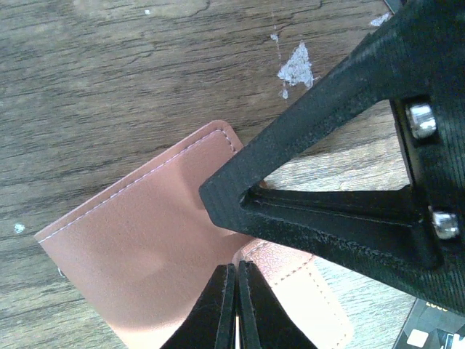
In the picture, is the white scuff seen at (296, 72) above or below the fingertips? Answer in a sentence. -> In the picture, the white scuff seen at (296, 72) is above the fingertips.
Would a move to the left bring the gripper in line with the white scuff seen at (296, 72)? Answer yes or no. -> no
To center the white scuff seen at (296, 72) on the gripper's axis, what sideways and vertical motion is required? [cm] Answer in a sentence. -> To center the white scuff seen at (296, 72) on the tool axis, the gripper moves 2.4 centimeters to the right and 6.2 centimeters up.
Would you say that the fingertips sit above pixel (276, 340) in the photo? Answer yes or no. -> Yes.
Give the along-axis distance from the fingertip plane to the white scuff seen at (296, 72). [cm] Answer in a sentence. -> The along-axis distance from the fingertips to the white scuff seen at (296, 72) works out to 5.0 centimeters.
